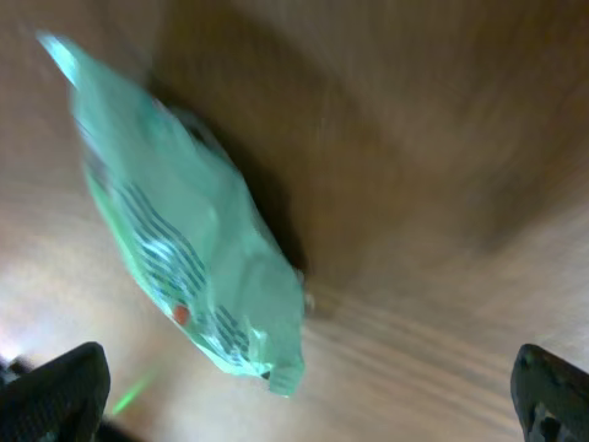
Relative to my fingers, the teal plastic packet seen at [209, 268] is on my left.
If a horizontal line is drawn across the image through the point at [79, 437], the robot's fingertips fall above it.
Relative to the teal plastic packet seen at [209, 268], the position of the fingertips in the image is lower.
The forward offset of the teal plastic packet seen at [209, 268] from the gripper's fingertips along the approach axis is 3 cm.
